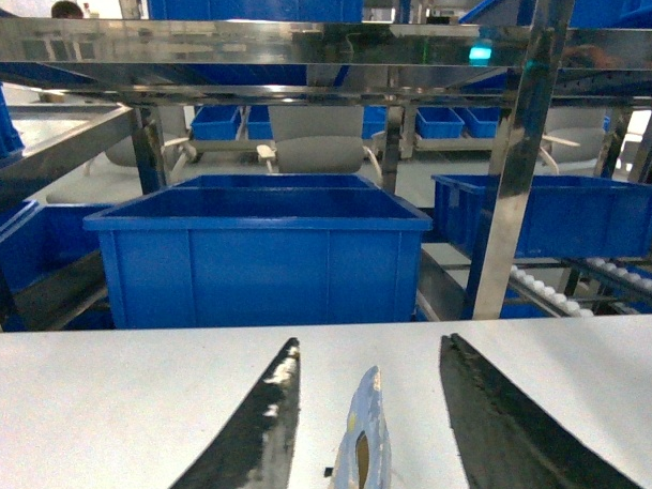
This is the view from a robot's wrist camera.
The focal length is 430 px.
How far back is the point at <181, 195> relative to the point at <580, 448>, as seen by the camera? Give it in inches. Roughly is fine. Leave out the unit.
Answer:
34
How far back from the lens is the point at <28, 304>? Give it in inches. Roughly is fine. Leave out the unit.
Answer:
26
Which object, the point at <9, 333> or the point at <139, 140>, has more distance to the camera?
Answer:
point at <139, 140>
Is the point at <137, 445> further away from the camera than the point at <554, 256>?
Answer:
no
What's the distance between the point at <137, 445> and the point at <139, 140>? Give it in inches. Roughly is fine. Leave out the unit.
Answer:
36
